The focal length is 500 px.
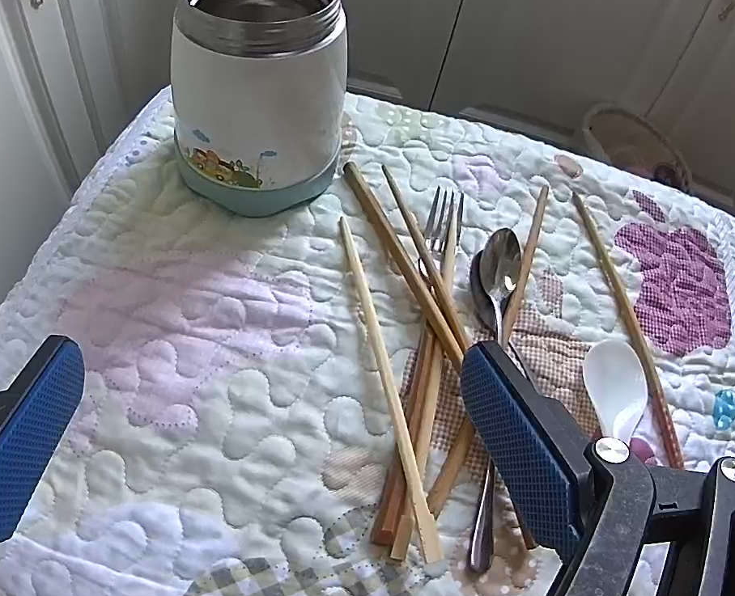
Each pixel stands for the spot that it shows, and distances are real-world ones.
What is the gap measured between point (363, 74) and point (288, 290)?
0.793m

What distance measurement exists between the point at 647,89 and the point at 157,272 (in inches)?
38.63

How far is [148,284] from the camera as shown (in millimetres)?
255

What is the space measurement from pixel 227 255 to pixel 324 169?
0.077 m

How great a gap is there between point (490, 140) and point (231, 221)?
20.2cm

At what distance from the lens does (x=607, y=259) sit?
0.323m

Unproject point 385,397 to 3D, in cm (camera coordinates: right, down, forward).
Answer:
(1.0, 5.1, 25.5)

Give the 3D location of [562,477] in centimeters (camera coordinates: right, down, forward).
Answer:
(3.5, 3.2, 7.9)

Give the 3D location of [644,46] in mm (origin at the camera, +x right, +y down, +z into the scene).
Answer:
(553, -434, 754)

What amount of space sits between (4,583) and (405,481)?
0.200m

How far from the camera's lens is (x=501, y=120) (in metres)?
0.974

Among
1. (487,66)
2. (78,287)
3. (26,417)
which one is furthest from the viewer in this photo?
(487,66)

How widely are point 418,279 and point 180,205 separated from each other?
0.149 metres

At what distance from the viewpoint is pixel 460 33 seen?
0.814 m

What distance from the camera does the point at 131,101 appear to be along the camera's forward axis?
61.0 cm

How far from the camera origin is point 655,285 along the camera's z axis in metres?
0.328

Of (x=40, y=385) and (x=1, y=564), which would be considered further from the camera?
(x=1, y=564)

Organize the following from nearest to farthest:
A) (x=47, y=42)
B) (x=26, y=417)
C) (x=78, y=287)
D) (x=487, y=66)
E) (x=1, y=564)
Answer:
1. (x=26, y=417)
2. (x=1, y=564)
3. (x=78, y=287)
4. (x=47, y=42)
5. (x=487, y=66)

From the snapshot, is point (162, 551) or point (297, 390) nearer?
point (162, 551)

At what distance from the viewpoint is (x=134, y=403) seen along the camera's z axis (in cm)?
22.4

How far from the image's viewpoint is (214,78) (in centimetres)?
21.0

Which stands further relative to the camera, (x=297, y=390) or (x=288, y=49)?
(x=297, y=390)

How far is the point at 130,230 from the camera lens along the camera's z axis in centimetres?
27.0
